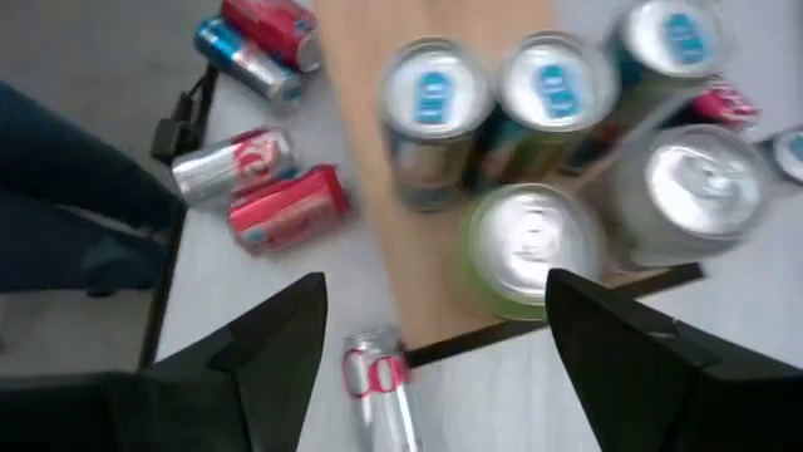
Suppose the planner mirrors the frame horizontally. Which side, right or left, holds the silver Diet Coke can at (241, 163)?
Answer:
right
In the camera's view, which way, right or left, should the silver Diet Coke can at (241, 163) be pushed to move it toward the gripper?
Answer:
right
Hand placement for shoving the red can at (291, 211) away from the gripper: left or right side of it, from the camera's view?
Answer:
right
